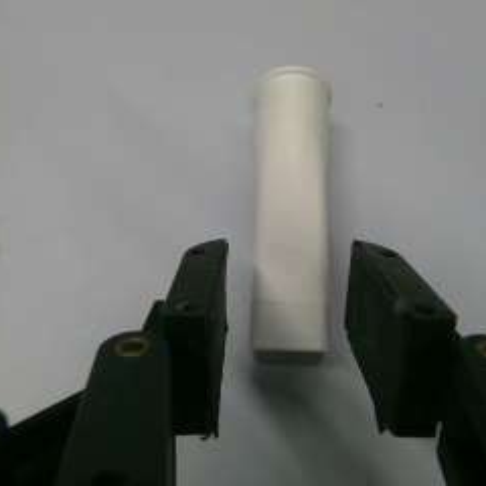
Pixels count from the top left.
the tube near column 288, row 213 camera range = 9.9 cm
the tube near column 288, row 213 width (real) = 1.6 cm
